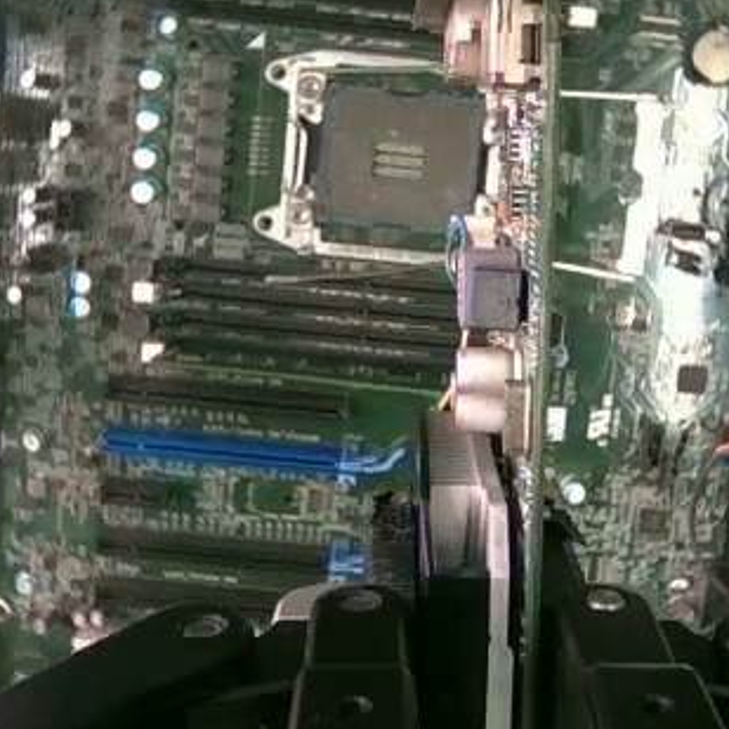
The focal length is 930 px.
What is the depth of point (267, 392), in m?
0.352
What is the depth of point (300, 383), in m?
0.352
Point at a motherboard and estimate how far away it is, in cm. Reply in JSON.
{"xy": [248, 277], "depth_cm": 34.7}
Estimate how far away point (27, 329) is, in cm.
35.0
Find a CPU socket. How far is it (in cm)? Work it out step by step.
Location: (378, 156)
Endpoints: (361, 258), (381, 56)
Size in pixels = sqrt((381 - 361)**2 + (258 - 56)**2) = 203 px
Real size ~ 7.5 cm
Depth = focal length * real size / size in pixels = 930 * 7.5 / 203 = 34.4 cm
